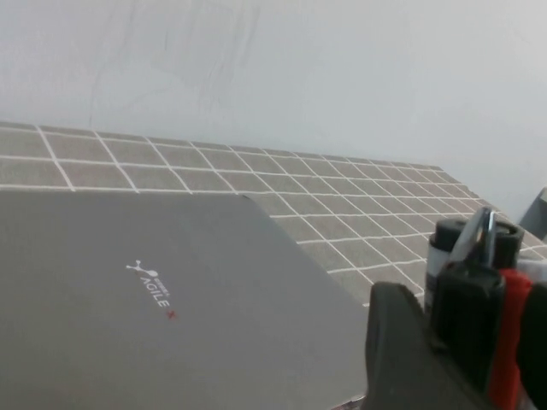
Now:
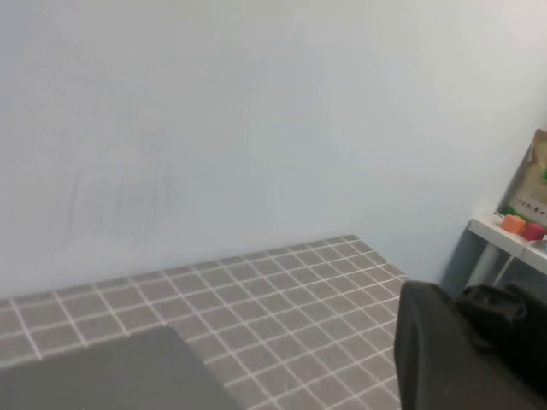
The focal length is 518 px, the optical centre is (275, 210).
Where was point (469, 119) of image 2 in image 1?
out of view
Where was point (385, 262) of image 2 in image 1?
[478, 196]
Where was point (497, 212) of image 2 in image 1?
out of view
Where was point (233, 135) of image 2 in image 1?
out of view
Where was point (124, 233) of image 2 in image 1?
[194, 71]
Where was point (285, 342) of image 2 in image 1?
[389, 245]
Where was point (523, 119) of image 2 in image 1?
out of view
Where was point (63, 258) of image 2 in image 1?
[113, 84]
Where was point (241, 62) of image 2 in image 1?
out of view
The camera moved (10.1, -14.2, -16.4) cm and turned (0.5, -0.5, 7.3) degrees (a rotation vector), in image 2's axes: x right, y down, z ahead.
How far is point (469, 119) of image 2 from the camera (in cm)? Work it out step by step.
Match in image 1: out of view, so can't triangulate
Estimated depth ~ 97.0 cm
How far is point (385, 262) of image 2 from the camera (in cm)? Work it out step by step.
Match in image 1: (478, 196)
Lens distortion: small
With the camera's turn undone = (478, 196) rotated by (-0.5, 0.5, -7.3) degrees = (480, 174)
Disparity in x = 480 - 385 = 95 px
Pixels from centre = 480 - 275 = 205 px
Depth = (focal length * move right - pixels from centre * move ahead) / disparity = (518 * 10.1 - 205 * (-16.4)) / 95 = (5231.8 - (-3362)) / 95 = 8593.8 / 95 = 90.5 cm
